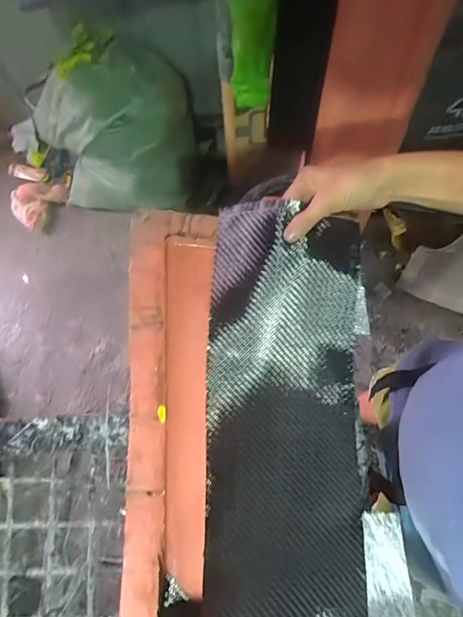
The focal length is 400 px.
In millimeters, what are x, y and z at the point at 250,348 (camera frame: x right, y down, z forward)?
(23, 47, 469)

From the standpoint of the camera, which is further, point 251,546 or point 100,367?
point 100,367

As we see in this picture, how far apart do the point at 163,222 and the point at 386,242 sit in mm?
1059

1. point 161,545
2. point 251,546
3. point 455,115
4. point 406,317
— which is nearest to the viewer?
point 161,545

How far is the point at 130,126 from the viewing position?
111.0 cm

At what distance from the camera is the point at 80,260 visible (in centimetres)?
146.7

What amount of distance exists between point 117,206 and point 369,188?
3.923 feet

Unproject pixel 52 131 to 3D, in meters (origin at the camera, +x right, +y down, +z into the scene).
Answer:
(-0.528, -0.520, 1.167)

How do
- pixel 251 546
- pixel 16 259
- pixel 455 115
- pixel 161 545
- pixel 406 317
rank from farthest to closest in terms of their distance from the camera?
1. pixel 16 259
2. pixel 406 317
3. pixel 455 115
4. pixel 251 546
5. pixel 161 545

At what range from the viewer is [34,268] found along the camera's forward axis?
146.6 cm

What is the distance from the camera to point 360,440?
510 mm

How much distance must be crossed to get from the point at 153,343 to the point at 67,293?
3.570 feet

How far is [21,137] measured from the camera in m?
1.48

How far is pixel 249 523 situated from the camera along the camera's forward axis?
0.48m

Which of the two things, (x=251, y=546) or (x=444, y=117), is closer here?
(x=251, y=546)

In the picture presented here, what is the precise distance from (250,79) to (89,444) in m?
0.86

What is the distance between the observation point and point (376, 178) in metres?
0.40

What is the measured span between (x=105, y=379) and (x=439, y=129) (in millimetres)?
1244

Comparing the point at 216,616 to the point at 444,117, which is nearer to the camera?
the point at 216,616

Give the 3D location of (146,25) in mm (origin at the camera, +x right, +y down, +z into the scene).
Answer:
(-252, -838, 1171)

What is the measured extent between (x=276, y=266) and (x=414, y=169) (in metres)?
0.17

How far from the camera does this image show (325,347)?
0.49 m

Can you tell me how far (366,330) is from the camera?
20.28 inches
